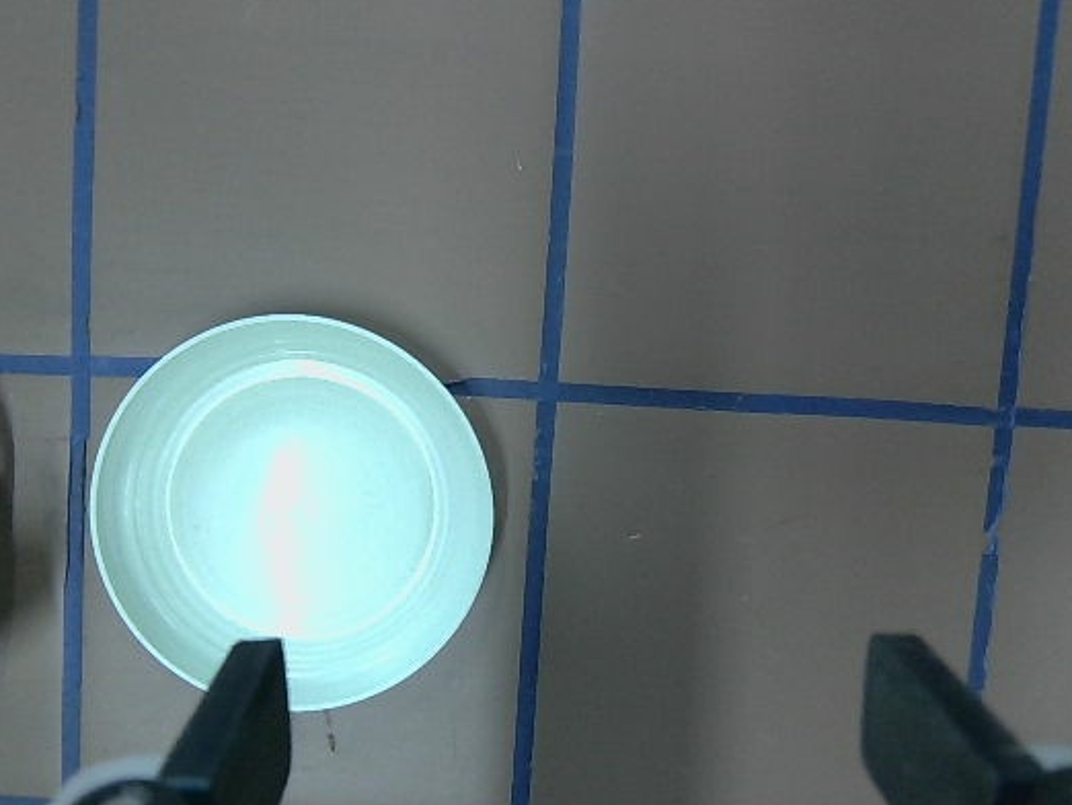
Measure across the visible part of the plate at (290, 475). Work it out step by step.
Physical size ≈ 19.8 cm
Opposite edges: (97, 462), (487, 555)
Size in the image = √((487 − 97)² + (555 − 462)²) = 401 px
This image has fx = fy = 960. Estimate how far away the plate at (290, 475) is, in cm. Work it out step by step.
Distance = focal length × physical size / size in the image = 960 × 19.8 / 401 = 47.4 cm
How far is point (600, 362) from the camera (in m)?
0.497
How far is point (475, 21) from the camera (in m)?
0.481
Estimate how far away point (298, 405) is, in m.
0.489
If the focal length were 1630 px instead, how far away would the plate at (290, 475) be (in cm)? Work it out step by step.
Distance = focal length × physical size / size in the image = 1630 × 19.8 / 401 = 80.5 cm
